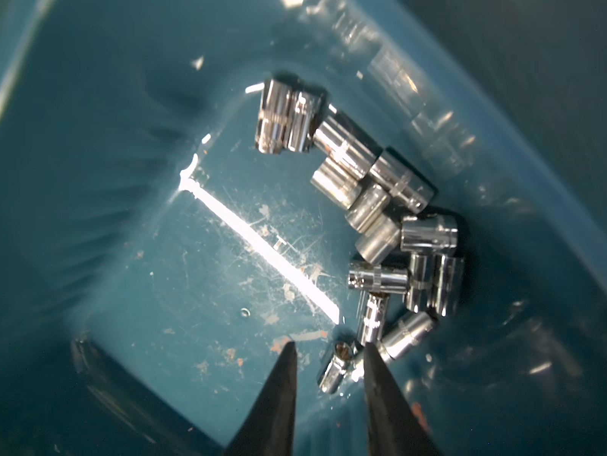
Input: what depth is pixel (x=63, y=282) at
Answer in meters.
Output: about 0.132m
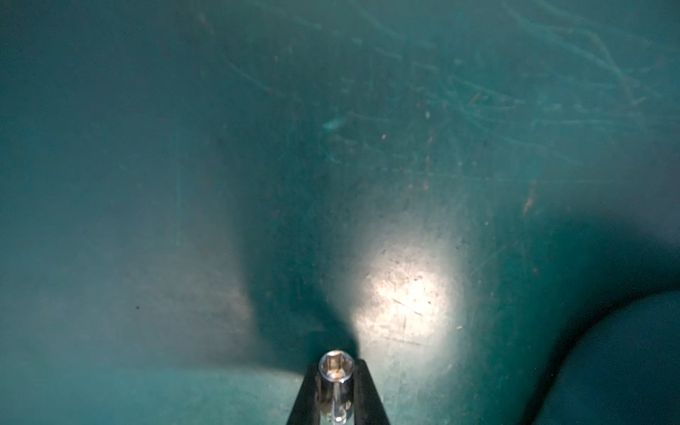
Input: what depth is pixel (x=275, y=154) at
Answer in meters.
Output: about 0.068m
